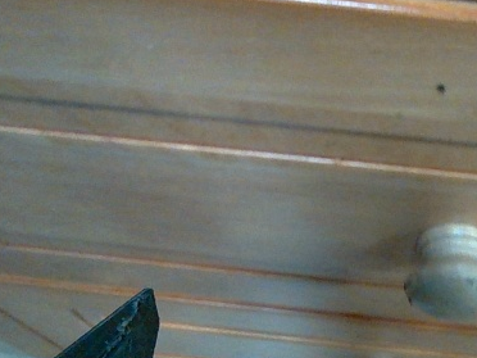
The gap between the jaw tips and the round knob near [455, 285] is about 28mm.
